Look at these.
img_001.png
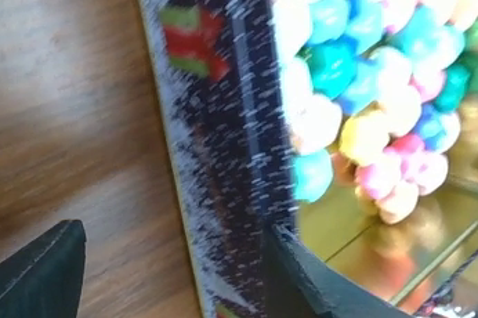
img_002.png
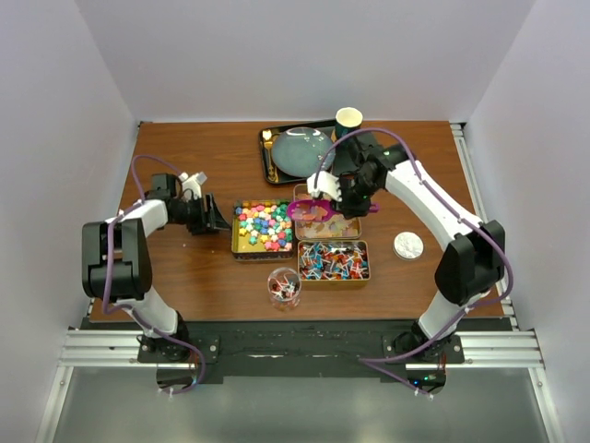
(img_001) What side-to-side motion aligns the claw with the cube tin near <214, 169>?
right 0.5 inches
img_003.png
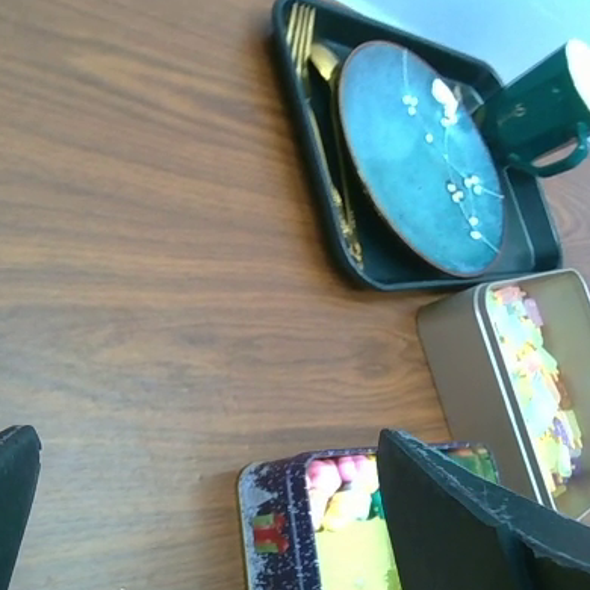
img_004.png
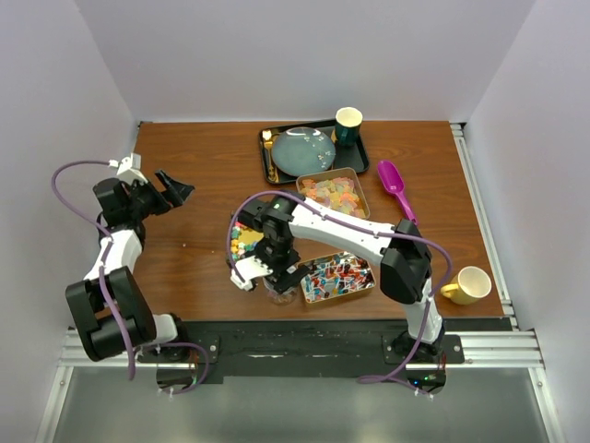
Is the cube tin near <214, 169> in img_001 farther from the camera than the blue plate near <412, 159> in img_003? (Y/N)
N
